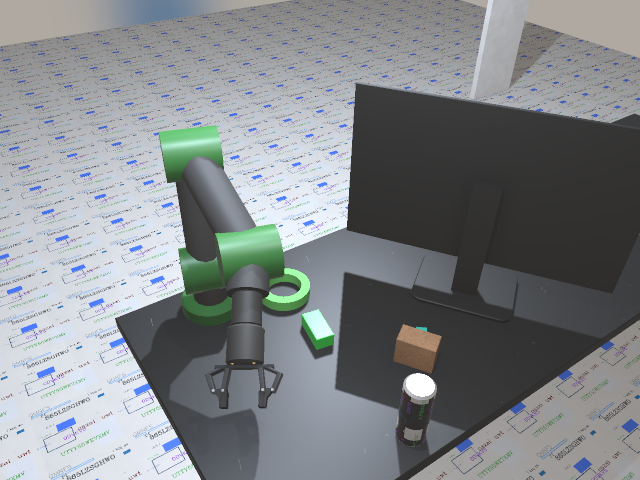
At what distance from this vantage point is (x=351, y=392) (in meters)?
1.056

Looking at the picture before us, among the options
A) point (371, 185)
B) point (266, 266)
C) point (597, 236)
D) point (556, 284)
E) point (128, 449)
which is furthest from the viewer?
point (128, 449)

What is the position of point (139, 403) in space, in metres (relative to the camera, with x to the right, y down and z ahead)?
(-0.597, 0.541, 1.886)

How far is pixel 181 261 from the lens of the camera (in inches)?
43.73

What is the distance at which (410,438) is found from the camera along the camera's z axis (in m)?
0.951

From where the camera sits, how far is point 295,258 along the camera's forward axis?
1366 millimetres

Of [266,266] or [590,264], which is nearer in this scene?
[266,266]

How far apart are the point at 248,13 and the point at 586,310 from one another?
16.318ft

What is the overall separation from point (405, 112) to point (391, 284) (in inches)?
15.73

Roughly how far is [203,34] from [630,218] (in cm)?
452.8

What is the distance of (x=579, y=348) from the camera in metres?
1.155

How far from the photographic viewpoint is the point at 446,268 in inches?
52.46

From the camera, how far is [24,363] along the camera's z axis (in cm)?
201.0

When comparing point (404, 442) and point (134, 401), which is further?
point (134, 401)

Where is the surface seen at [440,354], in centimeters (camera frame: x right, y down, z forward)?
(24.0, 22.8, 113.4)

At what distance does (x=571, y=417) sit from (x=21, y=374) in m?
1.868

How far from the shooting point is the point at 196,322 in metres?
1.178
